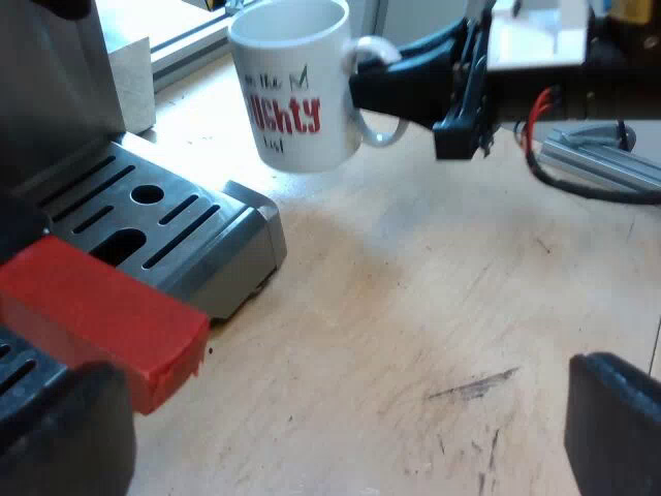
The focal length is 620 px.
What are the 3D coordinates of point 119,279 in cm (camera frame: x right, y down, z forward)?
(-5.0, 0.4, 14.2)

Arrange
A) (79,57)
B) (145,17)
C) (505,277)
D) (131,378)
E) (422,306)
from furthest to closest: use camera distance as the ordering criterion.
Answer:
(145,17), (505,277), (422,306), (79,57), (131,378)

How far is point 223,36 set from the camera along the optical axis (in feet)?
2.054

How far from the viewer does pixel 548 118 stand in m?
0.361

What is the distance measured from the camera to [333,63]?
38.9cm

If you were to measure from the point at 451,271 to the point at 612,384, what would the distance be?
0.353m

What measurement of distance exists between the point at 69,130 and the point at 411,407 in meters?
0.263

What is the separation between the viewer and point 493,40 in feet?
1.157

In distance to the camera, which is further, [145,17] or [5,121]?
[145,17]

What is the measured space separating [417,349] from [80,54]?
0.878 ft

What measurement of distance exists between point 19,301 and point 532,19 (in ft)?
1.028

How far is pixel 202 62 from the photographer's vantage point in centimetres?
61.2

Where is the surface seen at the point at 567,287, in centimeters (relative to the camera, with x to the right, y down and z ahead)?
(16.5, 1.7, 45.5)

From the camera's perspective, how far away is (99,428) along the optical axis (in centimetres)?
10.6

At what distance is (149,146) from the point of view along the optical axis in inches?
16.59

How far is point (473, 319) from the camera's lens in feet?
1.377

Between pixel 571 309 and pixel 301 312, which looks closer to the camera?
pixel 301 312

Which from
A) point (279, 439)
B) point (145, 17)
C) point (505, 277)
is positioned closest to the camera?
point (279, 439)

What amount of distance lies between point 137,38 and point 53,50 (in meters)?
0.131

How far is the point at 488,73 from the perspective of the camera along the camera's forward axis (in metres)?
0.349

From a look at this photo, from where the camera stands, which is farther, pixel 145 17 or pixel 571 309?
pixel 145 17

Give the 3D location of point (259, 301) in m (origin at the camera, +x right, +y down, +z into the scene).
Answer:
(-0.051, 0.024, 0.405)

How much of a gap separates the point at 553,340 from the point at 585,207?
0.545ft
